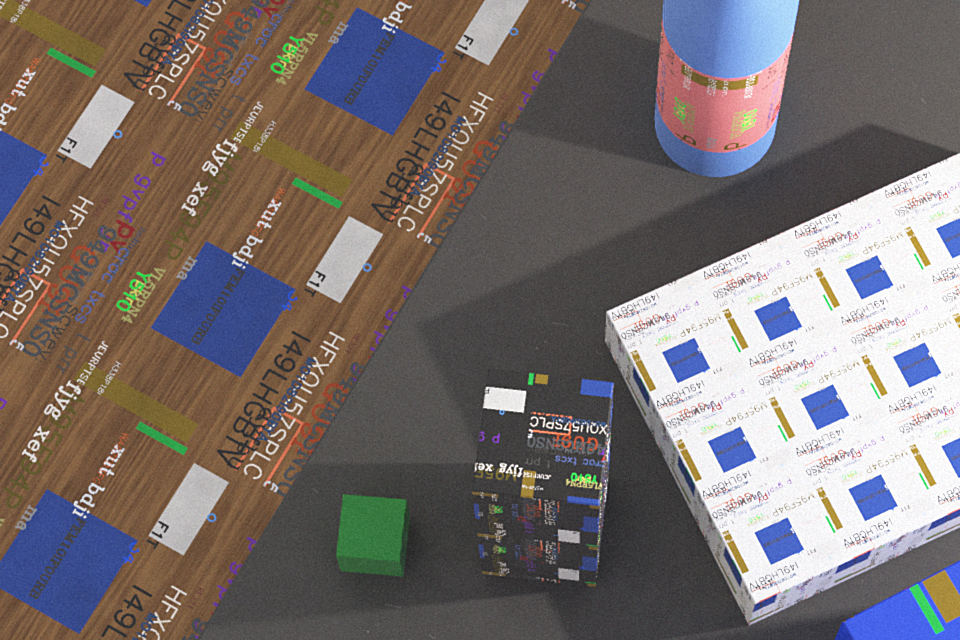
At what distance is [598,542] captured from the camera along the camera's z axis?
1546 millimetres

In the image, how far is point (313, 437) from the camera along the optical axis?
7.691 feet

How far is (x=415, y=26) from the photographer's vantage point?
97.18 inches

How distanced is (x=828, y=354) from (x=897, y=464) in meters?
0.077

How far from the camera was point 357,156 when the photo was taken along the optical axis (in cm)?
242.8

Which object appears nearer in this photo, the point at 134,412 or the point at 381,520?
the point at 381,520

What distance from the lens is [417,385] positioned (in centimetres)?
166.1

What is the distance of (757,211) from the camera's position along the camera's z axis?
169.2 cm

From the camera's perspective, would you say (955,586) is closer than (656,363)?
Yes

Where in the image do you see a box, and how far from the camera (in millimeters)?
[542, 476], 1448 millimeters

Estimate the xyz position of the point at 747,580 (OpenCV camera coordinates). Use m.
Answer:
(0.153, 0.149, 1.558)

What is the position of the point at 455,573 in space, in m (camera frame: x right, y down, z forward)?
(-0.015, 0.151, 1.622)

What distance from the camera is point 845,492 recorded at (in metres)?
1.573

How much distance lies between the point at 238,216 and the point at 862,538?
97.8 centimetres

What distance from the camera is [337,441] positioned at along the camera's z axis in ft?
5.417

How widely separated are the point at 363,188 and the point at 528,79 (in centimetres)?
18.0

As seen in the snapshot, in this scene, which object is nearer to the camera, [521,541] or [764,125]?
[521,541]

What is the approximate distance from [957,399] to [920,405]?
22 millimetres
